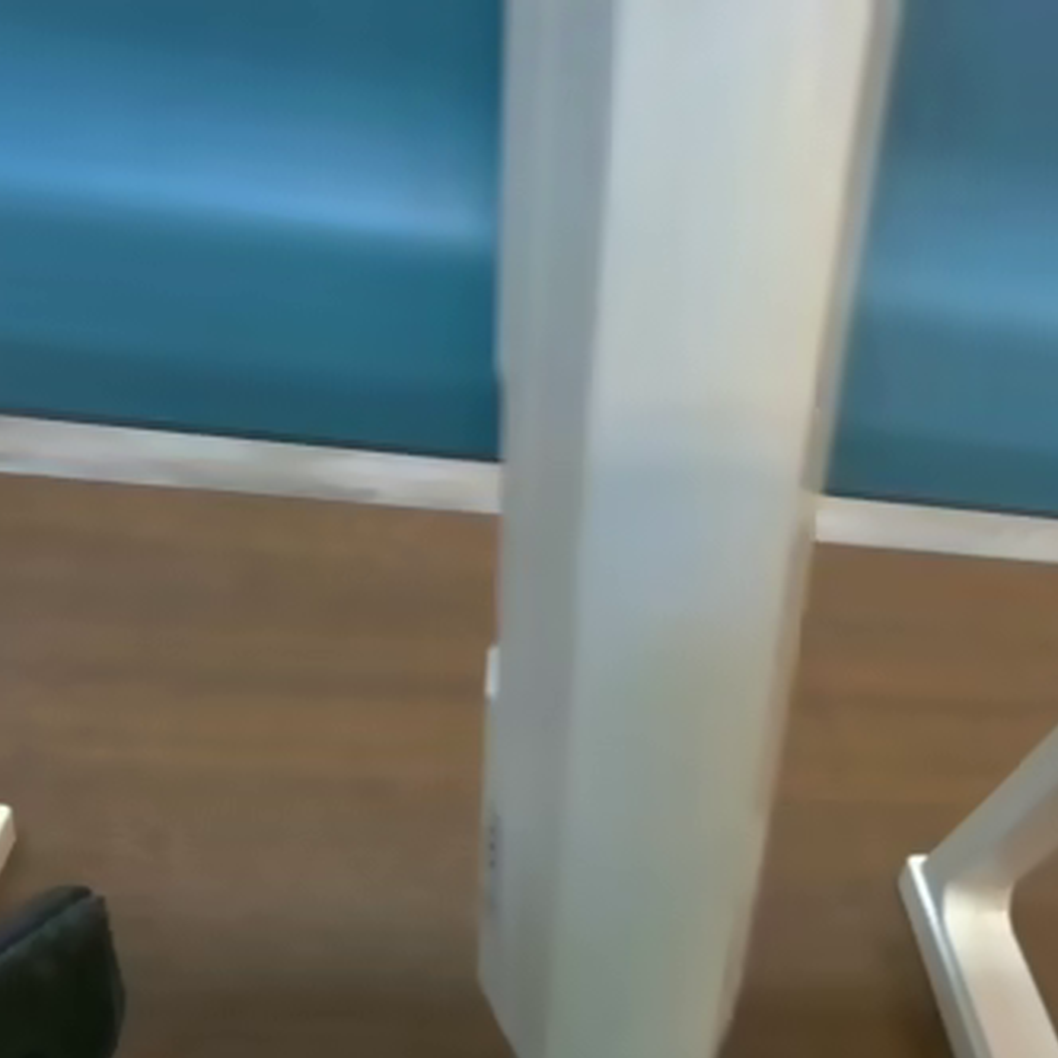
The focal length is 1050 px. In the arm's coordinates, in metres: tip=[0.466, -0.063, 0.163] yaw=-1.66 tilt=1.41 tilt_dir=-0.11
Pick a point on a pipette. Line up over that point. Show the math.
Pipette: pixel (677, 543)
Going straight down, the gripper lands at: (609, 900)
Offset right in the picture ≈ -0.003 m
Offset up in the picture ≈ -0.003 m
Picture right, in the arm's axes = (cos(yaw), sin(yaw)) = (cos(-1.66), sin(-1.66)) = (-0.089, -0.996)
Picture up, in the arm's axes = (-sin(yaw), cos(yaw)) = (0.996, -0.089)
Move = offset right × picture right + offset up × picture up = -0.003 × (-0.089, -0.996) + (-0.003) × (0.996, -0.089) = (-0.003, 0.003) m
Goal = tip + move = (0.466, -0.063) + (-0.003, 0.003) = (0.463, -0.060) m
Length of the move = √((-0.003)² + 0.003²) = 0.004 m
Already lined up (within 0.02 m)? 0.004 < 0.02, so yes
